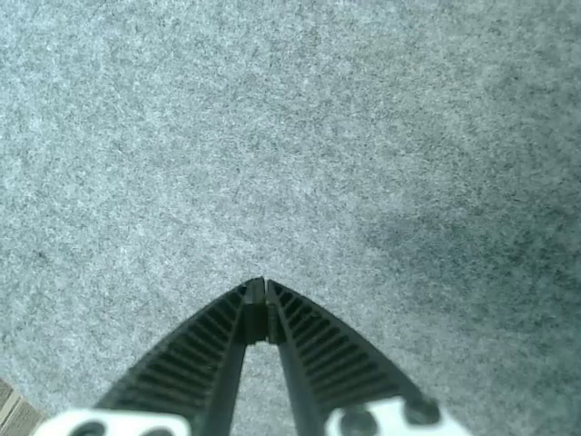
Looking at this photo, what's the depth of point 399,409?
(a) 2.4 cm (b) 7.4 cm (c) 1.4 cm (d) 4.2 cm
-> (b) 7.4 cm
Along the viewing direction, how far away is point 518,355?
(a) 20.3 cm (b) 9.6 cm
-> (a) 20.3 cm
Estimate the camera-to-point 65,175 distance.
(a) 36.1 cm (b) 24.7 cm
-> (b) 24.7 cm
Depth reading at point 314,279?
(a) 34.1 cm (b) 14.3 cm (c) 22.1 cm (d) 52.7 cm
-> (c) 22.1 cm
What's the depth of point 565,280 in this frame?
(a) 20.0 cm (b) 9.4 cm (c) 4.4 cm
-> (a) 20.0 cm
